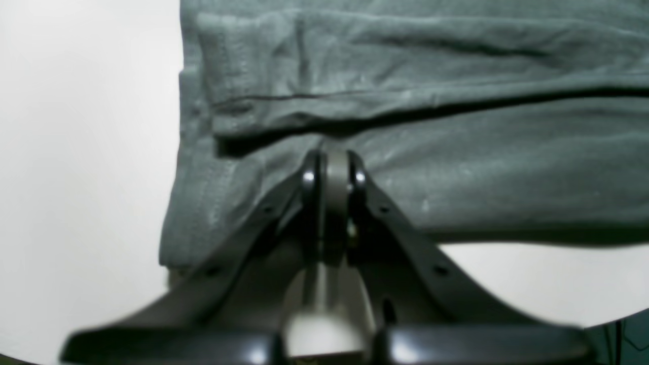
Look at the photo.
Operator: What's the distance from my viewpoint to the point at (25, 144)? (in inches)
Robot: 4.9 inches.
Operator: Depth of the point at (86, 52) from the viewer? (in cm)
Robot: 13.4 centimeters.
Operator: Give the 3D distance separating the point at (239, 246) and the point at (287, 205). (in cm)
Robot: 2.2 centimeters.
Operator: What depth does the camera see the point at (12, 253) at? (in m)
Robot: 0.117 meters.
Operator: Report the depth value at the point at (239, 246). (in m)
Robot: 0.070 meters.
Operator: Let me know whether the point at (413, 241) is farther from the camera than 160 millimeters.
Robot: No.
